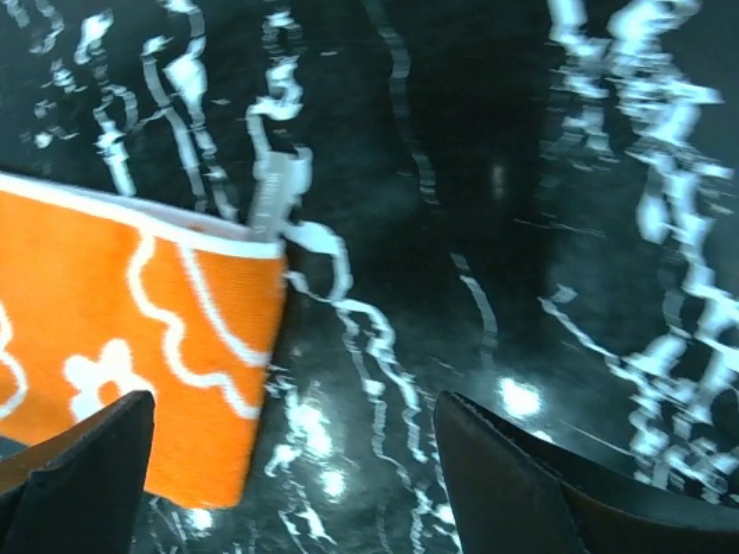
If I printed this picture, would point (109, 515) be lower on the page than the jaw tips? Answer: Yes.
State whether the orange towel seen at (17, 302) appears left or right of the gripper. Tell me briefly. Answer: left
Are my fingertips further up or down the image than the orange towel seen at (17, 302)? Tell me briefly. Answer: In the image, the fingertips appear further down.
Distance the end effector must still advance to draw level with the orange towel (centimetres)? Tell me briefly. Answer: Around 10.1 cm forward.
